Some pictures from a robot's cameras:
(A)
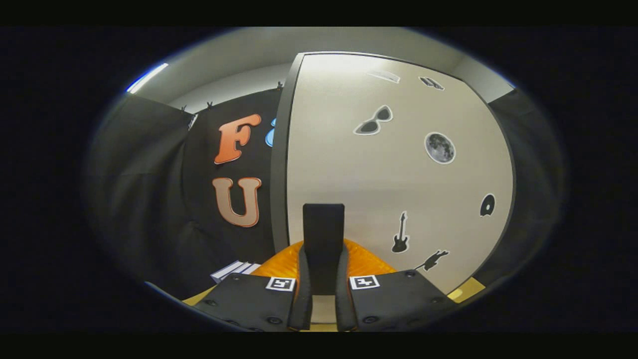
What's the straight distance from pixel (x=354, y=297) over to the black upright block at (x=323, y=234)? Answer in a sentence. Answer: I'd say 0.063 m.
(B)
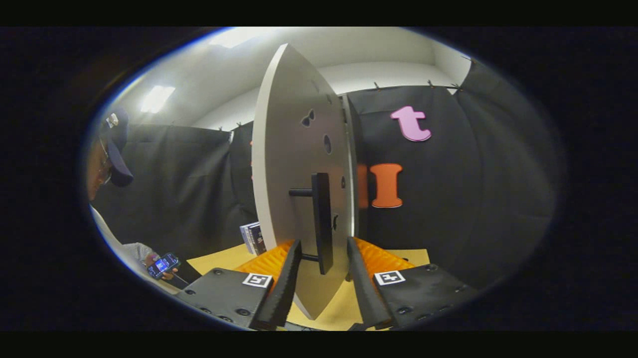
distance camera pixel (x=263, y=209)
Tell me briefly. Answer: Roughly 0.116 m.
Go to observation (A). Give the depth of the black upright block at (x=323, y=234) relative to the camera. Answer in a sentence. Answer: It's 0.115 m away.
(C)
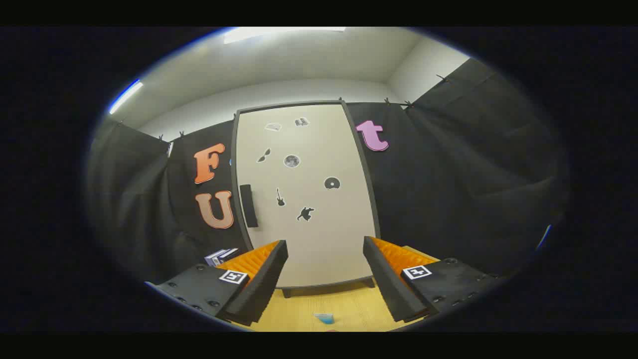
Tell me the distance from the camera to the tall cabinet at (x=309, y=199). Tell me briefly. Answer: About 0.407 m from the camera.
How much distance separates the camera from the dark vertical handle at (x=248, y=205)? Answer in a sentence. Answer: The dark vertical handle at (x=248, y=205) sits about 0.377 m away.
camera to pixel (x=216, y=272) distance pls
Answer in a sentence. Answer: That's 0.068 m.
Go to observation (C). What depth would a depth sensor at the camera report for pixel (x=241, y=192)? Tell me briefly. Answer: 0.380 m from the camera.
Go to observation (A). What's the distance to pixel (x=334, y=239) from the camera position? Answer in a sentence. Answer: Pixel (x=334, y=239) sits about 0.115 m away.
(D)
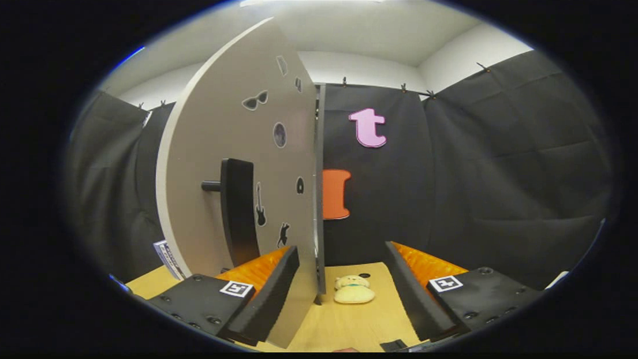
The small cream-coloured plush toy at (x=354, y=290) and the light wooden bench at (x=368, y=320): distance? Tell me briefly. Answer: Around 0.162 m, point to point.
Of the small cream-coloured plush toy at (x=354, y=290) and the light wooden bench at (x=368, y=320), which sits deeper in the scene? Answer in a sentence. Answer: That would be the small cream-coloured plush toy.
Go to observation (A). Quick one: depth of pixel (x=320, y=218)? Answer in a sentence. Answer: Its depth is about 0.115 m.
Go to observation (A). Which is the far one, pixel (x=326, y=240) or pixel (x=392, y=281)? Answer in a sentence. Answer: Pixel (x=326, y=240) is the farther one.
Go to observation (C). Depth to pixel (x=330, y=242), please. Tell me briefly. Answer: Depth: 0.394 m.
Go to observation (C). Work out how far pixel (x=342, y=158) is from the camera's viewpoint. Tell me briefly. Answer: Approximately 0.436 m.
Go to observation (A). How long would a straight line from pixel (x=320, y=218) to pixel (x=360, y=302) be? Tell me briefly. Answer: Best guess: 0.072 m.
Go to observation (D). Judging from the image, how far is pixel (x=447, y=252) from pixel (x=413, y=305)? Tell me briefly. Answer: Close to 1.049 m.
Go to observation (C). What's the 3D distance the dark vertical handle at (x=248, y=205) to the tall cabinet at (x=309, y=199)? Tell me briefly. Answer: Estimated: 0.156 m.
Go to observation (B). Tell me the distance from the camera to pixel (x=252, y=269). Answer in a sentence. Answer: It's about 0.079 m away.
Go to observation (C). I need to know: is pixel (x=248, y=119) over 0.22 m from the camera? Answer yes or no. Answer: Yes.
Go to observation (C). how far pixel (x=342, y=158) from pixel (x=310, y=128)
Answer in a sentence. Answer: It comes to 0.136 m.
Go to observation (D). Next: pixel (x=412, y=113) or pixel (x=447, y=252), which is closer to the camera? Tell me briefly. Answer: Going with pixel (x=447, y=252).
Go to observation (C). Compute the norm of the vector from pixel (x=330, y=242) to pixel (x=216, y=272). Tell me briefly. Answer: roughly 0.353 m
